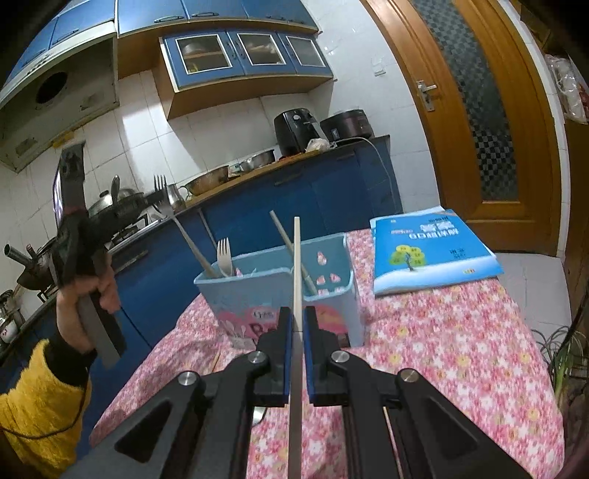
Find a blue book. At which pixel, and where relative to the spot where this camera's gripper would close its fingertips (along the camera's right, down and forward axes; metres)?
[431,251], offset (0.215, -0.045, 0.185)

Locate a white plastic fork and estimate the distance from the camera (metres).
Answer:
(224,258), 0.304 metres

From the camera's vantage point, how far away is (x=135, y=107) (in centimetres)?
78.6

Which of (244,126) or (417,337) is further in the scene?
(244,126)

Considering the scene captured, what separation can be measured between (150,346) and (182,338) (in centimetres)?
37.6

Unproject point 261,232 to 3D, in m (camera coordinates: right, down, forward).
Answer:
(-0.120, -0.085, 0.805)

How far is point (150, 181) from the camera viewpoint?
3.056 feet

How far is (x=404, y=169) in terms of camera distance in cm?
127.6

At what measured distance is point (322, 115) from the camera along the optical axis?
148.1 centimetres

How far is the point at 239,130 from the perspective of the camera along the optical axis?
1.185m

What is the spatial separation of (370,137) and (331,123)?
10.45 inches

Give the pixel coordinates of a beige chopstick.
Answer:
(296, 265)

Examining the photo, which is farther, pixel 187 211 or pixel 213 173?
pixel 213 173

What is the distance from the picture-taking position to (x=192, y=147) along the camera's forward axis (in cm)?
103.8

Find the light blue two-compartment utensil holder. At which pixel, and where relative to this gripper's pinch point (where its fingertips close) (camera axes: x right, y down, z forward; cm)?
[258, 295], offset (-3.9, 0.3, 9.8)

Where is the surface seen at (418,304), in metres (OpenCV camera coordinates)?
(0.151, 0.060, 0.245)

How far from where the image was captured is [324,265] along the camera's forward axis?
26.1cm

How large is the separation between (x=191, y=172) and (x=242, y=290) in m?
1.077

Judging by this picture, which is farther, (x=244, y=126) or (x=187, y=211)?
(x=244, y=126)

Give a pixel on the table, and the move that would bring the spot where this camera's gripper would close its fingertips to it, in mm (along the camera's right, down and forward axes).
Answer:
(460, 350), offset (156, 53, 29)

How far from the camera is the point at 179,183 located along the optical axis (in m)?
1.027

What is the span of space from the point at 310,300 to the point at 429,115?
1.235m
